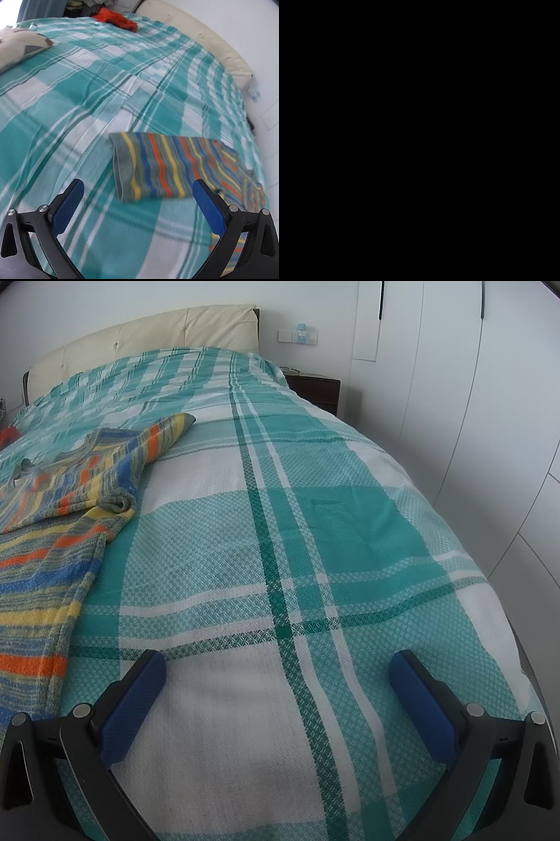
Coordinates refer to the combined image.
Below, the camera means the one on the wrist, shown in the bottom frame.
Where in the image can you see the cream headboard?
[152,337]

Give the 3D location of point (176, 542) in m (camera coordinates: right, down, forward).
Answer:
(-0.055, -0.010, 0.131)

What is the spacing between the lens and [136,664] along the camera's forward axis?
0.077 metres

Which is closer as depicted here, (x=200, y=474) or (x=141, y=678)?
(x=141, y=678)

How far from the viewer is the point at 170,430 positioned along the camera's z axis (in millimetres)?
219

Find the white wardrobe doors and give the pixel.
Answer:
[509,431]

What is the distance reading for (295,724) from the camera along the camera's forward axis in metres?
0.075

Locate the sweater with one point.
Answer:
(14,548)

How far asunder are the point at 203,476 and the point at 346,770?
0.618ft

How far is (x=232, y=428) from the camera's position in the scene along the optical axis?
0.818ft

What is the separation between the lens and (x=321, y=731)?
0.074 meters

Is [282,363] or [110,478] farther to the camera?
[282,363]

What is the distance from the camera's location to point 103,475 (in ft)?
0.554

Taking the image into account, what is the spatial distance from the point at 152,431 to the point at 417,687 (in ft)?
0.907

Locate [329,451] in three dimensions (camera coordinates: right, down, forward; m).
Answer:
(0.042, -0.093, 0.210)

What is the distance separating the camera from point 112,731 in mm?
49

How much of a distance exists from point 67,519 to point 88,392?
4.622 ft

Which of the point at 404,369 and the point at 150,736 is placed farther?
the point at 404,369

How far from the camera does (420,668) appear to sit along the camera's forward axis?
77 millimetres

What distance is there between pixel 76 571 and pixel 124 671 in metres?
0.068
